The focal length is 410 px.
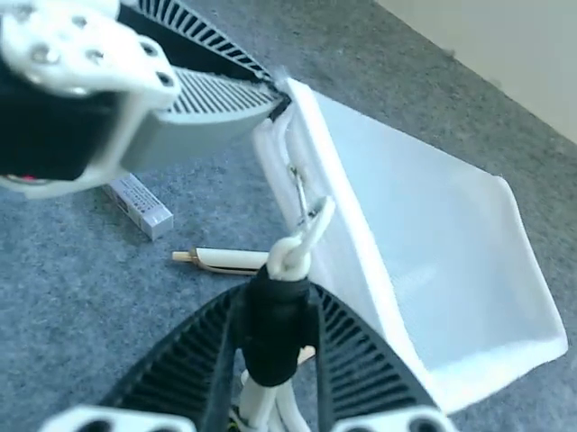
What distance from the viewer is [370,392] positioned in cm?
8.3

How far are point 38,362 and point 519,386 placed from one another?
0.26 m

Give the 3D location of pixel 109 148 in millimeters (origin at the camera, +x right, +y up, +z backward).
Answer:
(-50, 18, -107)

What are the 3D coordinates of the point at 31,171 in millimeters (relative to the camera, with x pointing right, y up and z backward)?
(-66, 11, -101)

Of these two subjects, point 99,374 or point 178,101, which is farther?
point 99,374

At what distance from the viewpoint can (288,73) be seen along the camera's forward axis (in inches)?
14.96

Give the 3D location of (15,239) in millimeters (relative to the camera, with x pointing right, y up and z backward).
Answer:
(-156, -13, -224)

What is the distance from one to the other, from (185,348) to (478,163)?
13.29 inches

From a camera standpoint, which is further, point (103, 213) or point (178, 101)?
point (103, 213)

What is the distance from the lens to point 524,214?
33.6 centimetres

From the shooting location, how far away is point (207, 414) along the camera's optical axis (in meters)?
0.08

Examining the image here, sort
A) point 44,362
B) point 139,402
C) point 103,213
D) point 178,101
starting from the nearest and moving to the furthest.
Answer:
point 139,402, point 178,101, point 44,362, point 103,213

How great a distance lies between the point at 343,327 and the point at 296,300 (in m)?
0.02

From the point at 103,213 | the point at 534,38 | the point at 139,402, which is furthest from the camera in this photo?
the point at 534,38

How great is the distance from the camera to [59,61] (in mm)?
85

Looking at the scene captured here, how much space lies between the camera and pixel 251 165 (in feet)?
0.98

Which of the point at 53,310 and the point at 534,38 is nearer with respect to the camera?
the point at 53,310

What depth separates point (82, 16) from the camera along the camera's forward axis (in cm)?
9.6

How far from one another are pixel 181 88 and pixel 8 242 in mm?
172

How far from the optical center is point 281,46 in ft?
1.33

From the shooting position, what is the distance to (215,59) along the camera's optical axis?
5.51 inches

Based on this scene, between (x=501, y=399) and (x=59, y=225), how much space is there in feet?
0.89

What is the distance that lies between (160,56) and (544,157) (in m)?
0.40
